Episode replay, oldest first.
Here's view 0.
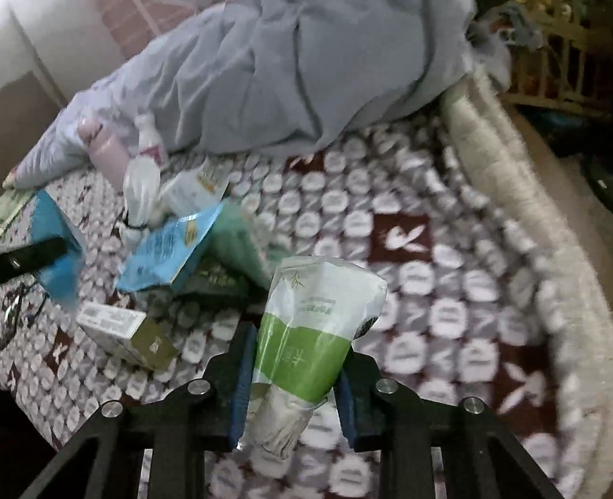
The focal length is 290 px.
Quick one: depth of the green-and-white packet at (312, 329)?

9.2 centimetres

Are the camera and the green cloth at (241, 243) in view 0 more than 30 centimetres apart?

no

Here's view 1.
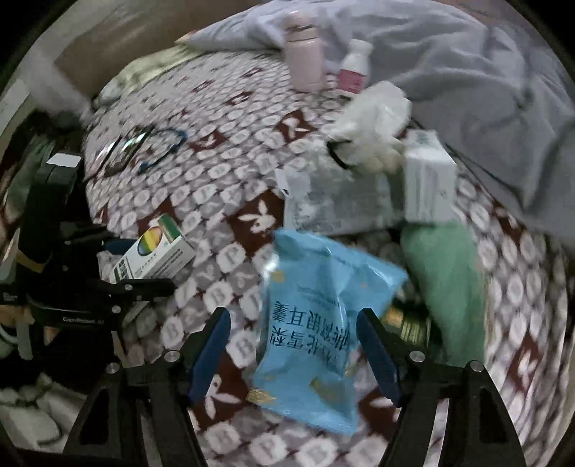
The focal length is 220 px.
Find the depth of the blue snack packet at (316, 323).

12.3 centimetres

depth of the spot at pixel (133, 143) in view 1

35.9 centimetres

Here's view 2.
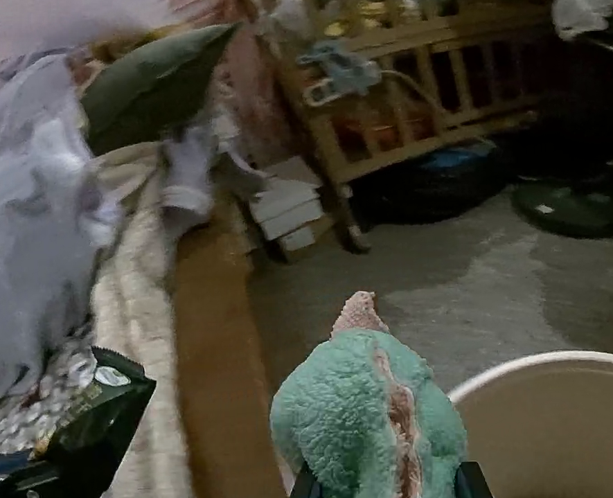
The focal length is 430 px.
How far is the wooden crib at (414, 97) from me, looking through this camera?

99.8 centimetres

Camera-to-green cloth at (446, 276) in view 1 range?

11.4 centimetres

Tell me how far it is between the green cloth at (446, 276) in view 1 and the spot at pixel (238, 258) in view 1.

16.5 centimetres

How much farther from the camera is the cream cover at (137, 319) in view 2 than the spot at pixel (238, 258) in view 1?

13.2 centimetres

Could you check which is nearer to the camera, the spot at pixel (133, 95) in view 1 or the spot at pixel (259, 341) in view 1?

the spot at pixel (259, 341) in view 1

